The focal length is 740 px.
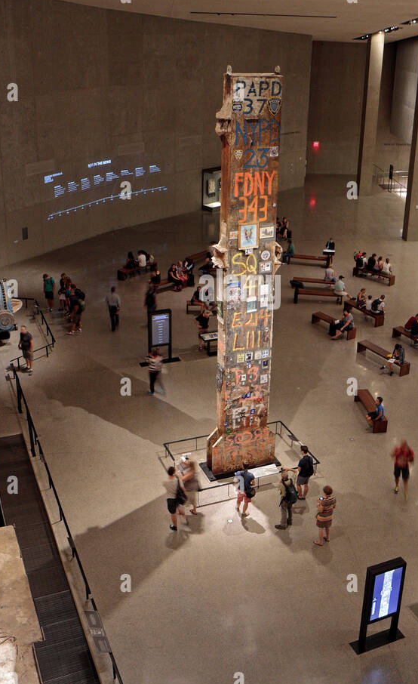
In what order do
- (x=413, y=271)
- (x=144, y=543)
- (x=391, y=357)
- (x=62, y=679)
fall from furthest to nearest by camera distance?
(x=413, y=271)
(x=391, y=357)
(x=144, y=543)
(x=62, y=679)

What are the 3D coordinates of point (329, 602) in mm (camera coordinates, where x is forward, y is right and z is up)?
(10160, 1647, -3557)

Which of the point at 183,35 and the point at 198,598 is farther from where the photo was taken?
the point at 183,35

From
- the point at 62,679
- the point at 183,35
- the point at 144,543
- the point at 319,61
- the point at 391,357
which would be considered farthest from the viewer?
the point at 319,61

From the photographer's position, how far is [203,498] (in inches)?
488

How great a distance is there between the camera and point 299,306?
2099 centimetres

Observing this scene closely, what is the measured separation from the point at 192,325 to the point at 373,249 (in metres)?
9.68

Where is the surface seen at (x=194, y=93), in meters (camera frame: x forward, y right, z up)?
(29.88, -0.59, 10.08)

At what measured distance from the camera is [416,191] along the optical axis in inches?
1033

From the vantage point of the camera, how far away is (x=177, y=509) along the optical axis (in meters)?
11.6

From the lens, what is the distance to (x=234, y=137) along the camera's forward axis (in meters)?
11.0

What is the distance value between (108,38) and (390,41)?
2421 cm

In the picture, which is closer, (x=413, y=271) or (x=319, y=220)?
(x=413, y=271)

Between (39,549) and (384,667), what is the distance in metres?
5.24

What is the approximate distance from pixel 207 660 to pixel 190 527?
2670 mm

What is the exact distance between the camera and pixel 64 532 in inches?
451

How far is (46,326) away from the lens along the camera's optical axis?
1854cm

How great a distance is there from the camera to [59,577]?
1072 centimetres

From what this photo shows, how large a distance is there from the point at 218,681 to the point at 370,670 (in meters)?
1.87

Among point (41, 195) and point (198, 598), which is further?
point (41, 195)

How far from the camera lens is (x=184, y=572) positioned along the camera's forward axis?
10675 mm

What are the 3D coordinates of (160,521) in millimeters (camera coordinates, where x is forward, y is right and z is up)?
(11760, -759, -2809)

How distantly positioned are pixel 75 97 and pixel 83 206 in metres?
3.71
